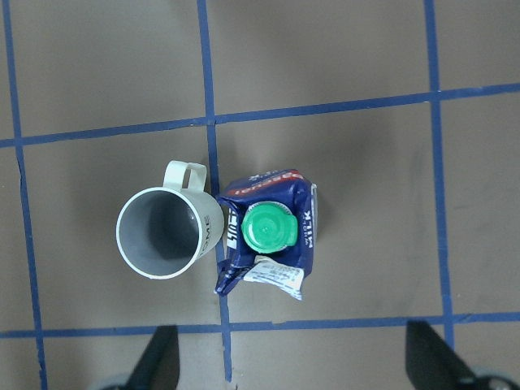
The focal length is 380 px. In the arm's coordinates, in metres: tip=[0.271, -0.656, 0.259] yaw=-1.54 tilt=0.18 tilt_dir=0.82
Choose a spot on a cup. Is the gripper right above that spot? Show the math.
Cup: pixel (171, 223)
Spot straight below the gripper: (296, 293)
Offset right in the image ~ -0.151 m
Offset up in the image ~ 0.033 m
Image right, in the arm's axes = (cos(yaw), sin(yaw)) = (cos(-1.54), sin(-1.54)) = (0.031, -1.000)
Image up, in the arm's axes = (-sin(yaw), cos(yaw)) = (1.000, 0.031)
Move = offset right * image right + offset up * image up = -0.151 * (0.031, -1.000) + 0.033 * (1.000, 0.031) = (0.028, 0.152) m
Target = tip + move = (0.271, -0.656) + (0.028, 0.152) = (0.299, -0.504) m
Distance to move = sqrt(0.028**2 + 0.152**2) = 0.155 m
Lined up (within 0.02 m)? 0.155 >= 0.02, so no
